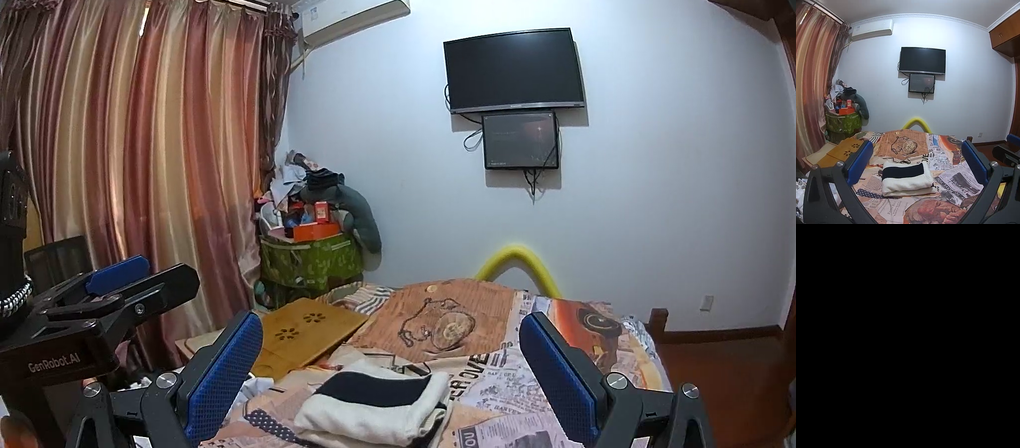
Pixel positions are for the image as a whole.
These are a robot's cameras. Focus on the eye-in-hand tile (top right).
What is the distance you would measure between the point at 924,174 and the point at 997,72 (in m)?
2.286

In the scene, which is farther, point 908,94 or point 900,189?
point 908,94

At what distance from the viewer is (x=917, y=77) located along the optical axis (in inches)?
61.80

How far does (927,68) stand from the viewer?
5.021 feet

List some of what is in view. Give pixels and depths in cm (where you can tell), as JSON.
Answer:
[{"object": "green box", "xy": [843, 121], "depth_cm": 138.3}, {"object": "smaller screen", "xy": [921, 83], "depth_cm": 157.9}, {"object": "dark television", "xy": [922, 60], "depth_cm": 151.8}, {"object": "bed", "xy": [953, 193], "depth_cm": 31.8}, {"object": "wooden lap tray", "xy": [842, 151], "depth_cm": 70.3}, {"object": "black band", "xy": [903, 171]}]

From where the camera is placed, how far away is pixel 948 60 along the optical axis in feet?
5.055

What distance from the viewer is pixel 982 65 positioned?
4.844 feet

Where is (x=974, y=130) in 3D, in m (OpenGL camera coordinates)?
(1.259, -0.348, -1.710)

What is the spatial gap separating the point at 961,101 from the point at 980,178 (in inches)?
71.61

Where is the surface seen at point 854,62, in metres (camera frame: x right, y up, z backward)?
(-1.049, 0.938, -1.696)

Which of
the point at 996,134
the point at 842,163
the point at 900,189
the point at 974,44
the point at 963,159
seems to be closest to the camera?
the point at 842,163

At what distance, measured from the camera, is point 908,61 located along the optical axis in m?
1.545

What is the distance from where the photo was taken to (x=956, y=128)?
172.9 cm

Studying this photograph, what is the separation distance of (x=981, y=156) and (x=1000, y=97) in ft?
7.724

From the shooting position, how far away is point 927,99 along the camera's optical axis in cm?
169.1

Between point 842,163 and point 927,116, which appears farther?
point 927,116

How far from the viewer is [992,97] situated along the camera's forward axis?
155.7 cm

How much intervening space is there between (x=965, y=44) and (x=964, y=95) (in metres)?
0.987
